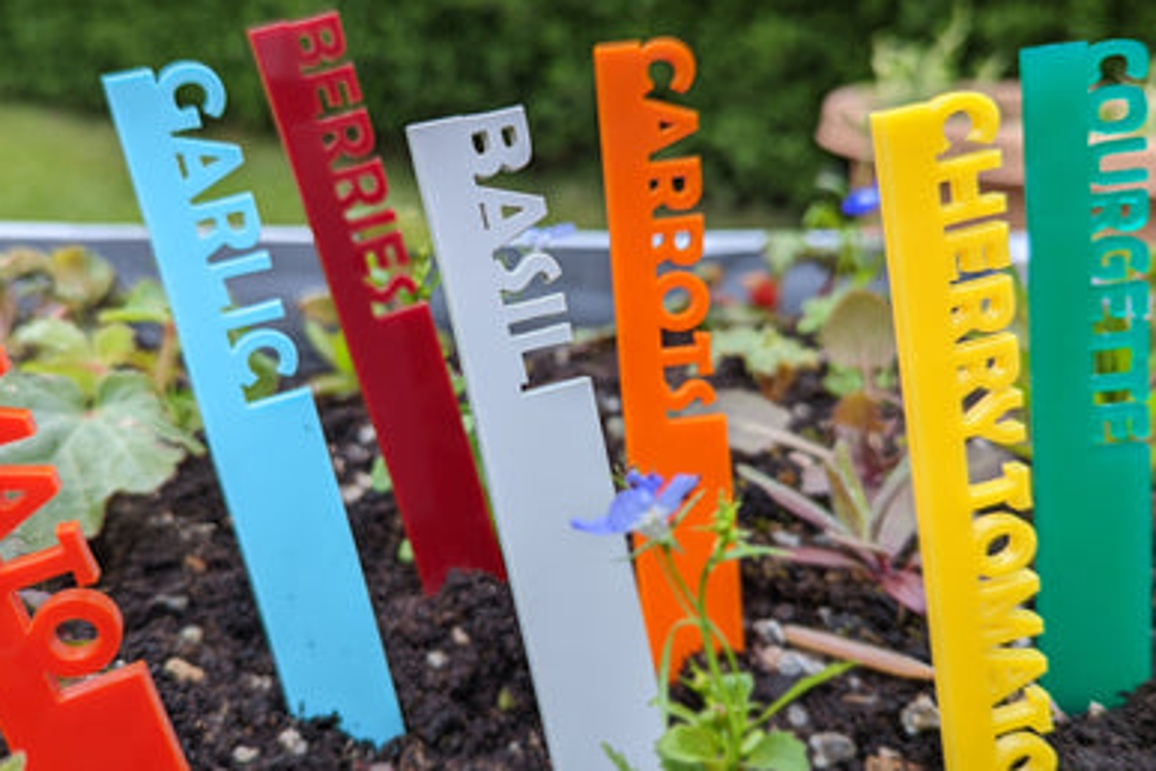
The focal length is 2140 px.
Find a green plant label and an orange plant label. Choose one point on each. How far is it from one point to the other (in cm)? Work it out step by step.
Green plant label: at (1091, 363), depth ≈ 40.4 cm
Orange plant label: at (667, 324), depth ≈ 41.5 cm
Difference in the image plane ≈ 8.0 cm
Depth difference = 41.5 - 40.4 = 1.1 cm
Total distance = √(difference in the image plane² + depth difference²) = √(8.0² + 1.1²) = 8.1 cm
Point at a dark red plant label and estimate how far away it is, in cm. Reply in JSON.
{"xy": [377, 294], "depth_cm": 44.3}
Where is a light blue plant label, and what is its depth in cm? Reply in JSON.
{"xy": [539, 467], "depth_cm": 38.0}
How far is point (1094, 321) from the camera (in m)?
0.398
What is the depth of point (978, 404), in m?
0.379
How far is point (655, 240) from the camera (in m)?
0.413
